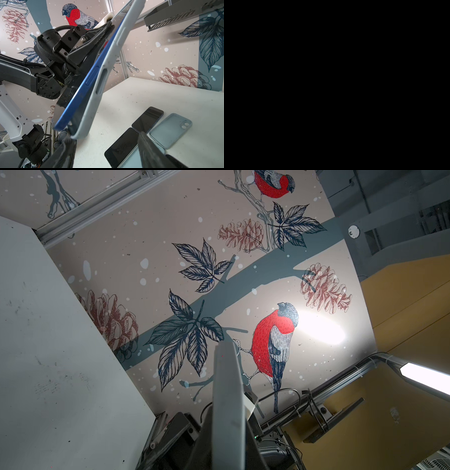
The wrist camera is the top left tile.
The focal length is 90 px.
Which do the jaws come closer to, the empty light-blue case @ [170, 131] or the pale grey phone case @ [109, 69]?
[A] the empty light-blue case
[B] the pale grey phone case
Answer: [B] the pale grey phone case
